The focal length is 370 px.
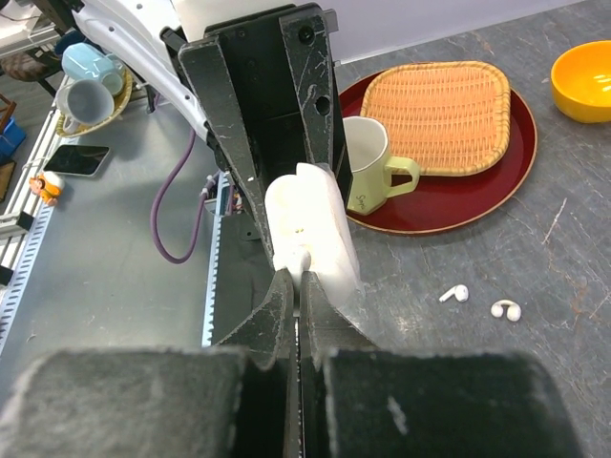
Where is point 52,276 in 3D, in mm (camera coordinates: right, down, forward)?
(-411, 76, 604)

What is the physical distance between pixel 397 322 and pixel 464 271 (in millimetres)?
98

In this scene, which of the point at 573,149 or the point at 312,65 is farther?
the point at 573,149

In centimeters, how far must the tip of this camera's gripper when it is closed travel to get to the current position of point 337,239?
2.3

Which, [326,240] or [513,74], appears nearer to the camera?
[326,240]

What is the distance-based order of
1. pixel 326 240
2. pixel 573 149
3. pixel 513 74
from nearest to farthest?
pixel 326 240, pixel 573 149, pixel 513 74

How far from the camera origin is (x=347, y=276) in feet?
0.488

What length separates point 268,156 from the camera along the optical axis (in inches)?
8.73

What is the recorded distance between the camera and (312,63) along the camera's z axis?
17.9 cm

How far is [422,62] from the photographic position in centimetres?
61.2

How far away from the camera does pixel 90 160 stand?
712mm

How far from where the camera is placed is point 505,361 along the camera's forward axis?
0.112 feet

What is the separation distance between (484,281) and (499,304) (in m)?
0.031

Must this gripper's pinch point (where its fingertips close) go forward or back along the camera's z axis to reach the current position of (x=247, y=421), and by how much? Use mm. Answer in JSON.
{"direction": "back", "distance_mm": 111}

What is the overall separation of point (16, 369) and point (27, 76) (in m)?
1.287

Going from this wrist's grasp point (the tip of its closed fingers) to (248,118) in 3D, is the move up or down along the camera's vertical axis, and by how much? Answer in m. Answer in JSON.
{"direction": "up", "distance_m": 0.083}

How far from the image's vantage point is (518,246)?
42.7cm

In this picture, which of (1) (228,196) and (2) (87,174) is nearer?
(1) (228,196)

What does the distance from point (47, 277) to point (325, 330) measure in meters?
0.671

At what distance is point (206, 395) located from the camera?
0.105ft

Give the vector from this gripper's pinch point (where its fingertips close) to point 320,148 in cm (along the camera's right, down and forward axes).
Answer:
(1.0, -6.1, 3.7)

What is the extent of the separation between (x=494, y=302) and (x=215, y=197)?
1.365ft

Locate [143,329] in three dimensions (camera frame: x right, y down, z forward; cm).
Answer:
(-21.9, 13.7, 50.8)

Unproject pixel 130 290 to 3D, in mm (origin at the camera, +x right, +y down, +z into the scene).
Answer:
(-255, 89, 546)

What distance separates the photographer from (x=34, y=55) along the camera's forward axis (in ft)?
4.237

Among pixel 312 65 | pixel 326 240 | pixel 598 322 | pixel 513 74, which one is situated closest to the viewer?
pixel 326 240

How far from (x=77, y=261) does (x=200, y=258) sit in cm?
22.7
